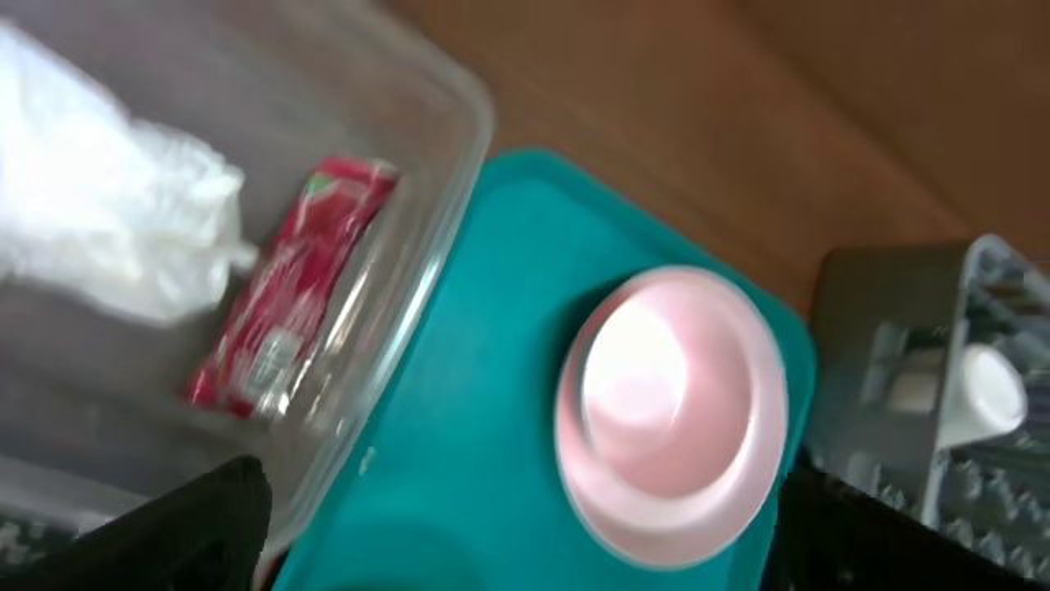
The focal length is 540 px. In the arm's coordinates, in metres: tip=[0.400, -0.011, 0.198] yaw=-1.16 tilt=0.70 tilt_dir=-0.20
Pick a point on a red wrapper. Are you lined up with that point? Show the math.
Red wrapper: pixel (287, 286)
Where the gripper would land if lowered vertically: (353, 394)
Gap right in the image ≈ -0.035 m
Gap up in the image ≈ 0.052 m
Image right, in the arm's axes = (cos(yaw), sin(yaw)) = (cos(-1.16), sin(-1.16)) = (0.399, -0.917)
Image up, in the arm's axes = (-sin(yaw), cos(yaw)) = (0.917, 0.399)
Move = gap right × image right + gap up × image up = -0.035 × (0.399, -0.917) + 0.052 × (0.917, 0.399) = (0.034, 0.053) m
New position = tip + move = (0.400, -0.011) + (0.034, 0.053) = (0.434, 0.042) m
Length of the move = √(0.034² + 0.053²) = 0.063 m
Lined up (within 0.02 m)? 0.063 ≥ 0.02, so no
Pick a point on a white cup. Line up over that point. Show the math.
White cup: pixel (968, 386)
Where the gripper would land if lowered vertically: (353, 394)
Gap right in the image ≈ 0.355 m
Gap up in the image ≈ 0.004 m
Image right, in the arm's axes = (cos(yaw), sin(yaw)) = (cos(-1.16), sin(-1.16)) = (0.399, -0.917)
Image up, in the arm's axes = (-sin(yaw), cos(yaw)) = (0.917, 0.399)
Move = gap right × image right + gap up × image up = 0.355 × (0.399, -0.917) + 0.004 × (0.917, 0.399) = (0.145, -0.324) m
New position = tip + move = (0.400, -0.011) + (0.145, -0.324) = (0.545, -0.335) m
Length of the move = √(0.145² + (-0.324)²) = 0.355 m
Already lined up (within 0.02 m)? 0.355 ≥ 0.02, so no
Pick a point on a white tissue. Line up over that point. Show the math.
White tissue: pixel (115, 197)
Where the gripper would land if lowered vertically: (353, 394)
Gap right in the image ≈ -0.100 m
Gap up in the image ≈ 0.083 m
Image right, in the arm's axes = (cos(yaw), sin(yaw)) = (cos(-1.16), sin(-1.16)) = (0.399, -0.917)
Image up, in the arm's axes = (-sin(yaw), cos(yaw)) = (0.917, 0.399)
Move = gap right × image right + gap up × image up = -0.100 × (0.399, -0.917) + 0.083 × (0.917, 0.399) = (0.036, 0.125) m
New position = tip + move = (0.400, -0.011) + (0.036, 0.125) = (0.436, 0.114) m
Length of the move = √(0.036² + 0.125²) = 0.130 m
Already lined up (within 0.02 m)? 0.130 ≥ 0.02, so no
